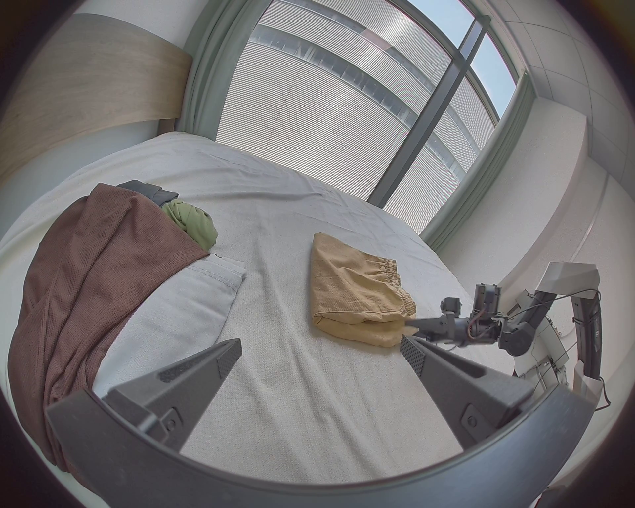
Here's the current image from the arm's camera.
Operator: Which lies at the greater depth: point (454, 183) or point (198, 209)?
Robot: point (454, 183)
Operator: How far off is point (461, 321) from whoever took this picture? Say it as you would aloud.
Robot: two hundred sixty-one millimetres
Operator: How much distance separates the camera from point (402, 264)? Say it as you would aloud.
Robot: six hundred forty-seven millimetres
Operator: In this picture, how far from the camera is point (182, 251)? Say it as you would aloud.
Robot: two hundred nine millimetres
